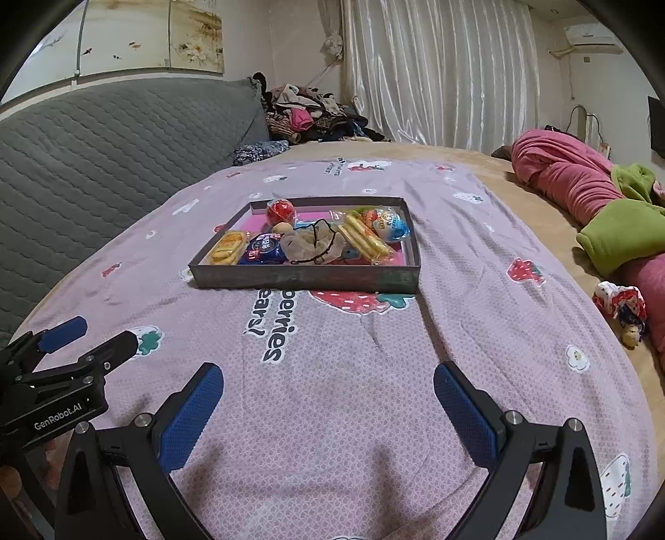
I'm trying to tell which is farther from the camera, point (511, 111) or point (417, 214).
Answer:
Point (511, 111).
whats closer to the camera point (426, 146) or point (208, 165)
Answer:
Point (208, 165).
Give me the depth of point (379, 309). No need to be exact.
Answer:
Roughly 10 in.
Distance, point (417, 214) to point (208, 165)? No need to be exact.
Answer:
Roughly 40 in.
